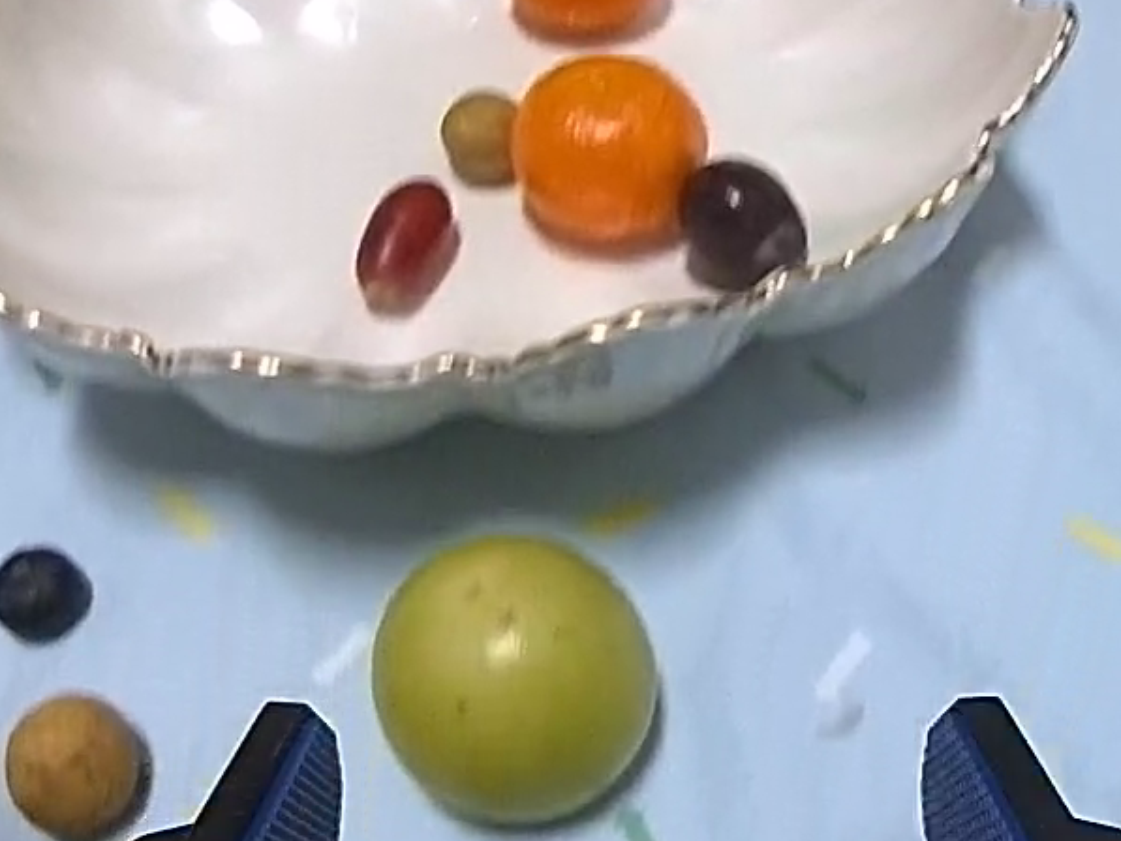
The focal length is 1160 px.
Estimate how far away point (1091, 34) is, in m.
0.322
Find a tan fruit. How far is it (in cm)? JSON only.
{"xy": [76, 764], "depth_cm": 18.5}
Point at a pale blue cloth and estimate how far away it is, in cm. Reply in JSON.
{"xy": [1082, 438], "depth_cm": 23.7}
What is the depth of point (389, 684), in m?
0.180
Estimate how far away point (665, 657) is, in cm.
21.3
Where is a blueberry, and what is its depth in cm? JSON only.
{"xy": [40, 592], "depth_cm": 21.8}
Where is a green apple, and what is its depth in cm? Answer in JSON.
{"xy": [517, 680], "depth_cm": 17.2}
